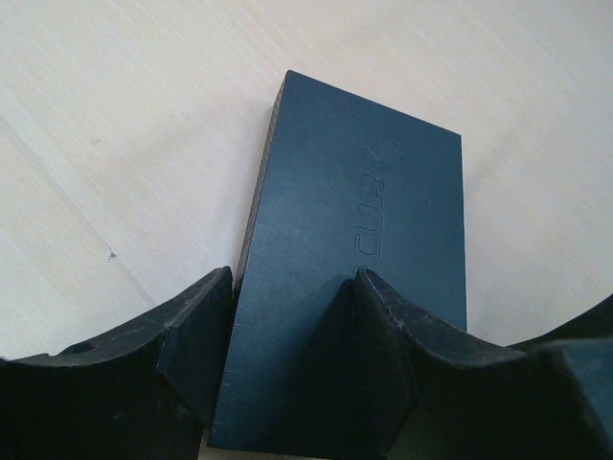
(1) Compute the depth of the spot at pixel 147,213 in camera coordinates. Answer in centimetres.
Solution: Approximately 15.7 centimetres.
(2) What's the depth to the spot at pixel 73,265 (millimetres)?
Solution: Approximately 141 millimetres.
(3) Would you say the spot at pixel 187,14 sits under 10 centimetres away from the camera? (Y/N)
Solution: N.
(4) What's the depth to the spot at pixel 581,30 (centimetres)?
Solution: Approximately 33.8 centimetres.
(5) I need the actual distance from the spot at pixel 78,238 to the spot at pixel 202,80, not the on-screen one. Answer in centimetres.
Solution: Approximately 9.7 centimetres.
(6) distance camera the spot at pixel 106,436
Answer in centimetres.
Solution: Approximately 6.2 centimetres.
